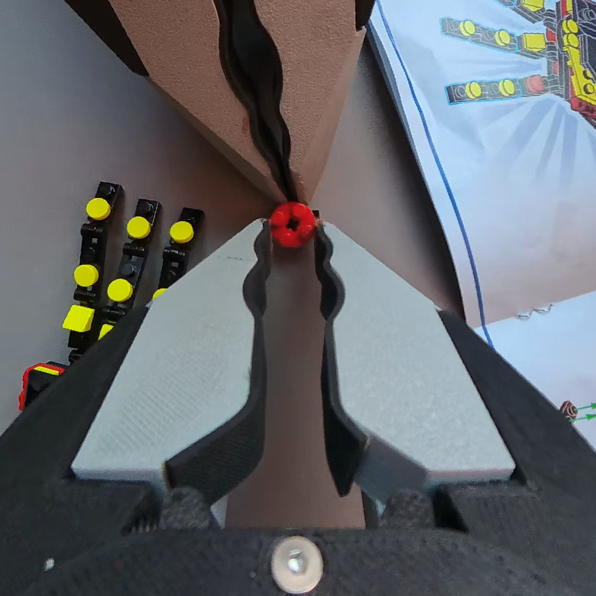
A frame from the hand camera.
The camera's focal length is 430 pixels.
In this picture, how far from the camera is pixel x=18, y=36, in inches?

6.3

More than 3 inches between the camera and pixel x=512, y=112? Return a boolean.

True

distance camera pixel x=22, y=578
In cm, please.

5.4

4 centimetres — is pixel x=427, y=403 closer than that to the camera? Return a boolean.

False

